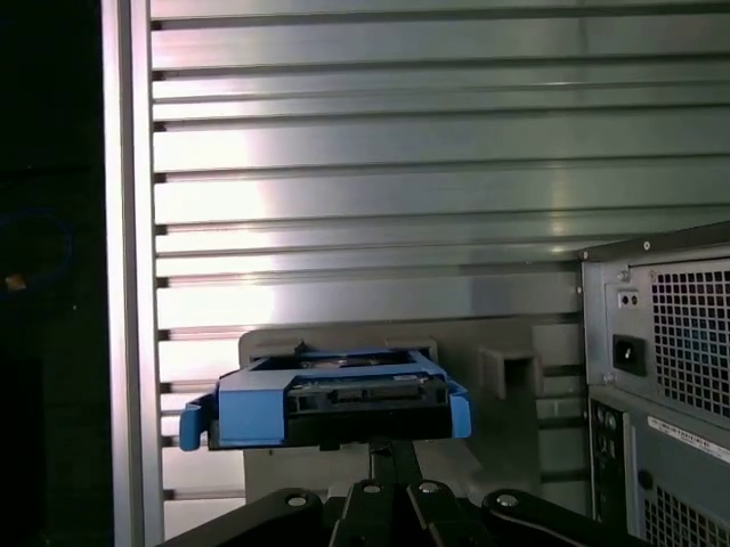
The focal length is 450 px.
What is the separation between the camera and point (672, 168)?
346 mm

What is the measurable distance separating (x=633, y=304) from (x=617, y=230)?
73 millimetres

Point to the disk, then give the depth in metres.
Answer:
(332, 414), 0.185 metres

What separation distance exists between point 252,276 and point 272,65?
0.533 feet

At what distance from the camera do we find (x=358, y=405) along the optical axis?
185 millimetres

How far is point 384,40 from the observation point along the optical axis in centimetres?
34.5

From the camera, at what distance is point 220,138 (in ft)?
1.123

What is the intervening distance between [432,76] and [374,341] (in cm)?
20.7

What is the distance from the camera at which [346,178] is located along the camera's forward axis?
34.2 cm

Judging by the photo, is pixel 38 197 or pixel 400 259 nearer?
pixel 400 259

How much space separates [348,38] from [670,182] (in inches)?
10.73

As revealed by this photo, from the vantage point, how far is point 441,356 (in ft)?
1.085

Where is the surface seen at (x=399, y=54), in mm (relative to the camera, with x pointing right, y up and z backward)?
(26, 173, -344)

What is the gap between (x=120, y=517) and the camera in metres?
0.331

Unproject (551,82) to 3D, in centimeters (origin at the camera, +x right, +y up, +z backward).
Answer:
(14.4, 15.2, -34.6)

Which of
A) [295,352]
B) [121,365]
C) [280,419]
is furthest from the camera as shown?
[121,365]

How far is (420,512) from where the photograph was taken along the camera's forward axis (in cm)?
9.7

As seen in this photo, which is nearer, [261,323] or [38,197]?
[261,323]
